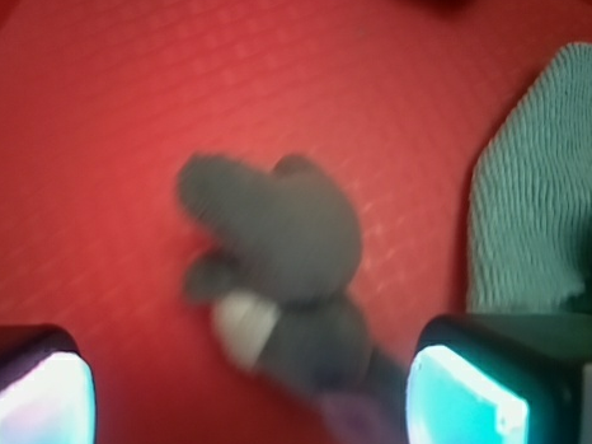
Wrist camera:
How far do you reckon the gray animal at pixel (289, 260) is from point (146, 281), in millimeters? 64 mm
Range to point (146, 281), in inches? 6.2 in
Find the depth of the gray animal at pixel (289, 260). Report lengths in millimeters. 127 mm
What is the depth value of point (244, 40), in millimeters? 181 mm
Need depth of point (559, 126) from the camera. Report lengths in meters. 0.183 m
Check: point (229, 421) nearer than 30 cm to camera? yes
